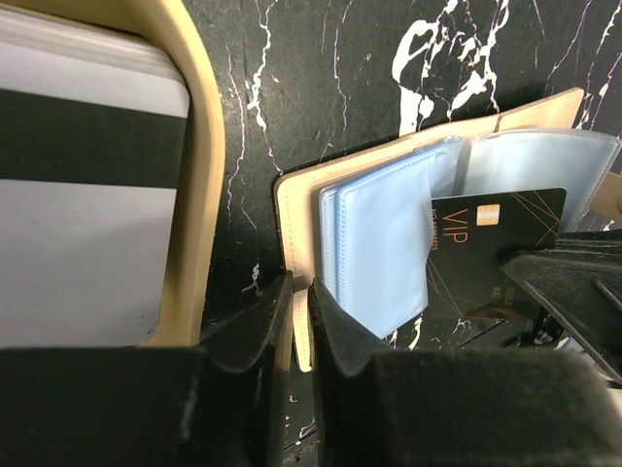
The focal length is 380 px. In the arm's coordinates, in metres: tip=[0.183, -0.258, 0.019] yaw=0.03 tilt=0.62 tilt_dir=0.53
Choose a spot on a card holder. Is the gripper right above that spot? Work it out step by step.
Card holder: at (521, 160)
Going straight down, the gripper lands at: (296, 282)
Error right in the image ≈ 0.103 m
Error up in the image ≈ 0.035 m
Image right, in the arm's axes = (cos(yaw), sin(yaw)) = (cos(0.03), sin(0.03)) = (1.000, 0.030)
Image up, in the arm's axes = (-sin(yaw), cos(yaw)) = (-0.030, 1.000)
Move = error right * image right + error up * image up = 0.103 * (1.000, 0.030) + 0.035 * (-0.030, 1.000) = (0.102, 0.038) m
Target = tip + move = (0.183, -0.258) + (0.102, 0.038) = (0.285, -0.220) m
Distance to move = sqrt(0.102^2 + 0.038^2) = 0.109 m
Lined up (within 0.02 m)? 0.109 >= 0.02, so no
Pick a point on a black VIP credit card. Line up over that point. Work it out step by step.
Black VIP credit card: at (480, 229)
Going straight down, the gripper lands at: (296, 282)
Error right in the image ≈ 0.079 m
Error up in the image ≈ 0.011 m
Image right, in the arm's axes = (cos(yaw), sin(yaw)) = (cos(0.03), sin(0.03)) = (1.000, 0.030)
Image up, in the arm's axes = (-sin(yaw), cos(yaw)) = (-0.030, 1.000)
Move = error right * image right + error up * image up = 0.079 * (1.000, 0.030) + 0.011 * (-0.030, 1.000) = (0.079, 0.013) m
Target = tip + move = (0.183, -0.258) + (0.079, 0.013) = (0.262, -0.245) m
Distance to move = sqrt(0.079^2 + 0.013^2) = 0.080 m
Already lined up (within 0.02 m)? 0.080 >= 0.02, so no
